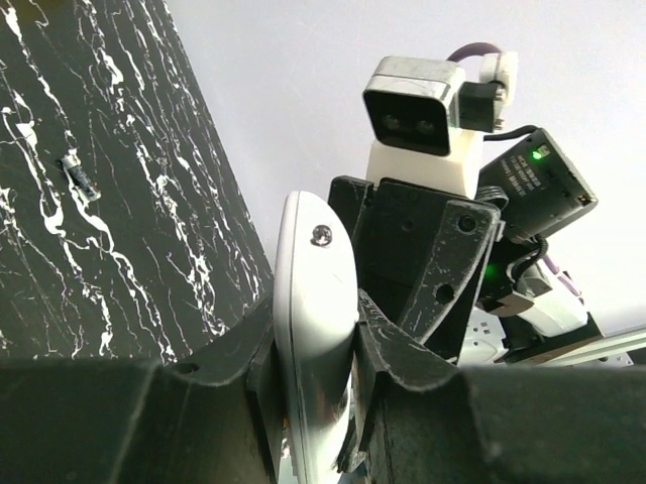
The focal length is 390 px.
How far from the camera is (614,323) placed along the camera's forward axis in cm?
76.2

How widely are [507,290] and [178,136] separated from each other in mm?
480

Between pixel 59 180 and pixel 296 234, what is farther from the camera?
pixel 59 180

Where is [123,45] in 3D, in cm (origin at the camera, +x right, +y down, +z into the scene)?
(-25.7, -25.6, 49.8)

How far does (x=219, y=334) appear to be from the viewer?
0.497 metres

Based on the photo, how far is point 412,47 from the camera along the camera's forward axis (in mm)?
711

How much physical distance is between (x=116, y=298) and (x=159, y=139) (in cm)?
25.0

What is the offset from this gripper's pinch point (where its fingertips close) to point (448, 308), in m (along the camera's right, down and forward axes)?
(0.058, 0.009, 0.027)

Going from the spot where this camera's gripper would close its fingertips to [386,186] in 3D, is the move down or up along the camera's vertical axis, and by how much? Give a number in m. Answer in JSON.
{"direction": "up", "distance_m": 0.050}

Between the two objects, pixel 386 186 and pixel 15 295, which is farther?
pixel 15 295

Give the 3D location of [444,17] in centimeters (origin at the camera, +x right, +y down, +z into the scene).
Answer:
(21.5, -40.8, 69.6)

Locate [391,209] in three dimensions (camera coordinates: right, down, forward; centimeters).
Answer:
(3.4, -1.9, 20.4)

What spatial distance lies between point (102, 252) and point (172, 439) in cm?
35.5

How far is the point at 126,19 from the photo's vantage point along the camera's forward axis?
531mm

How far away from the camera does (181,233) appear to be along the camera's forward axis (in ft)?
1.595

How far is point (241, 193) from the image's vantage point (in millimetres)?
748

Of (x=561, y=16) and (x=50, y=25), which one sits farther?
(x=561, y=16)

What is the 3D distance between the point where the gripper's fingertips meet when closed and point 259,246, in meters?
0.600

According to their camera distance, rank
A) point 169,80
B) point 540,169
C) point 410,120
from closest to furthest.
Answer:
point 410,120 < point 540,169 < point 169,80

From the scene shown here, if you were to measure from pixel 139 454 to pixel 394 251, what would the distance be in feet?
0.582

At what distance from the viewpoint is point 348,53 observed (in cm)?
72.8

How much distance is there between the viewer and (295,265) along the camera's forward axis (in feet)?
0.310

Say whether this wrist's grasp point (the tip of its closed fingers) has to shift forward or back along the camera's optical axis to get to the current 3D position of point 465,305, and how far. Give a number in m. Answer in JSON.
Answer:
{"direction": "forward", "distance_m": 0.044}

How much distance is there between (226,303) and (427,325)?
0.410m

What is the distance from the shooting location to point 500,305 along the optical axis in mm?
303

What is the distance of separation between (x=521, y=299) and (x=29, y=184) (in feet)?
1.271

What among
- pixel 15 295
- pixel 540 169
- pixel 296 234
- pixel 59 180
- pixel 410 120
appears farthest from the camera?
pixel 59 180
